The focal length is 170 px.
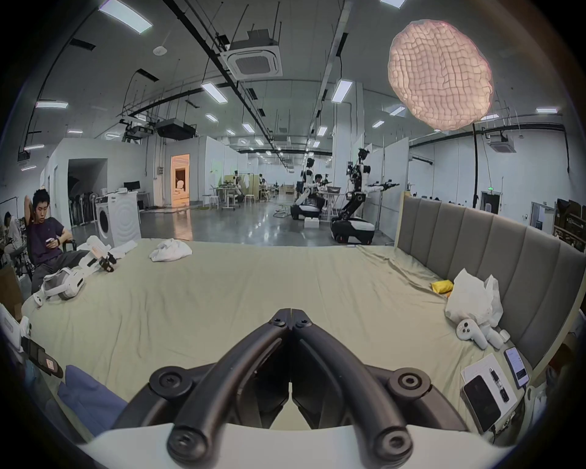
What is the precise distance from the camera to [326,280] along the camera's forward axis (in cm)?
65.4

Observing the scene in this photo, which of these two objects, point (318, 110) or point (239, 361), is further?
point (318, 110)

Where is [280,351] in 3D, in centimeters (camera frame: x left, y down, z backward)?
(0.6, 6.0, -7.7)

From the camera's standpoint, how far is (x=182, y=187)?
6200 mm

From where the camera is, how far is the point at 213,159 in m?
6.164

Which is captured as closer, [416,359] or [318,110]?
[416,359]

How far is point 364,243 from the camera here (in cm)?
253.8

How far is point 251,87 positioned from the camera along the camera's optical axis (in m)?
4.730

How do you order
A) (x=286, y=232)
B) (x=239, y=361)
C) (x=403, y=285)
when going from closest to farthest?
(x=239, y=361)
(x=403, y=285)
(x=286, y=232)

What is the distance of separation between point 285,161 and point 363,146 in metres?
4.111

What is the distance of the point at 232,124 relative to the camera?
6253 millimetres

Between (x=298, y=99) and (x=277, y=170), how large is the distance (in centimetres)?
307.8

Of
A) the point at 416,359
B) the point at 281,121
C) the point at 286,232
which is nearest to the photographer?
the point at 416,359

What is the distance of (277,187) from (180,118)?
16.651 ft

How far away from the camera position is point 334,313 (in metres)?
0.466

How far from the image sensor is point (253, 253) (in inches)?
35.16

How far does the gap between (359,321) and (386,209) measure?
3.050 meters

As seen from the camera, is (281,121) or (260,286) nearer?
(260,286)

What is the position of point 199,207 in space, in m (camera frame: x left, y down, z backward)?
(3.380, -0.977, -5.635)

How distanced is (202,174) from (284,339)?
288.21 inches

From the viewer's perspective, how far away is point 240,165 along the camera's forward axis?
6.726 m

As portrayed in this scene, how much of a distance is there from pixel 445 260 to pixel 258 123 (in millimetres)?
7594

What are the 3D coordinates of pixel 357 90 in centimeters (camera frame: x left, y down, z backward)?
(-230.0, -513.5, -449.4)
